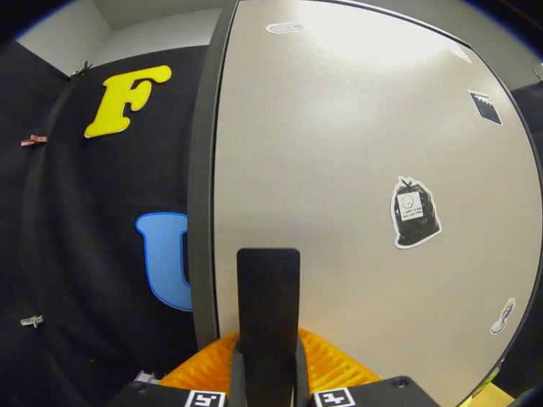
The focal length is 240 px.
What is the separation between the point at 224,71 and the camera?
141 mm

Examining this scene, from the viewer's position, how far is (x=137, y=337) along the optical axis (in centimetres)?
48.4

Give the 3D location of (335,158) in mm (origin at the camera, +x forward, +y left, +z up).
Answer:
(135, -38, 31)

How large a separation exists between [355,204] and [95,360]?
0.898 meters

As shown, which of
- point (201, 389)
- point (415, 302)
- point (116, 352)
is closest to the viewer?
point (201, 389)

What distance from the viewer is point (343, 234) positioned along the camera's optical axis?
0.423 ft

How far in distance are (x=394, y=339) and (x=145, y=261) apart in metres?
0.570

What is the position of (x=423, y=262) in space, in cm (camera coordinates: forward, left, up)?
(12.7, -9.9, -4.1)

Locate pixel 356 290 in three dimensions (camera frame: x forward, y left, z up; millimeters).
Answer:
(126, -51, -58)

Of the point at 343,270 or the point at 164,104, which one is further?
the point at 164,104

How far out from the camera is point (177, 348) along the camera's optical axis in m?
0.492

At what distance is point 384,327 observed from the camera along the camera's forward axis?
0.123 meters

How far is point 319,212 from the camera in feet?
0.429

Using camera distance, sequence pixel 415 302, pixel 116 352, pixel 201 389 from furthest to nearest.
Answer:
pixel 116 352 → pixel 415 302 → pixel 201 389

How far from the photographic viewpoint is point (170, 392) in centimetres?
4.8

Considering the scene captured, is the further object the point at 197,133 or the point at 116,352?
the point at 116,352

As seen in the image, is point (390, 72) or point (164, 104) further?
point (164, 104)

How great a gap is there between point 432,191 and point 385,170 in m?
0.041

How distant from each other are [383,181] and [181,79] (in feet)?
2.379

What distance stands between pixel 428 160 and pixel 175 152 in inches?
22.64

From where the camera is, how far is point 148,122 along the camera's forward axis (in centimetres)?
57.9

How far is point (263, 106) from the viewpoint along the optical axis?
137 millimetres

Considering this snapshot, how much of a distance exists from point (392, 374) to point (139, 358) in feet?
2.305
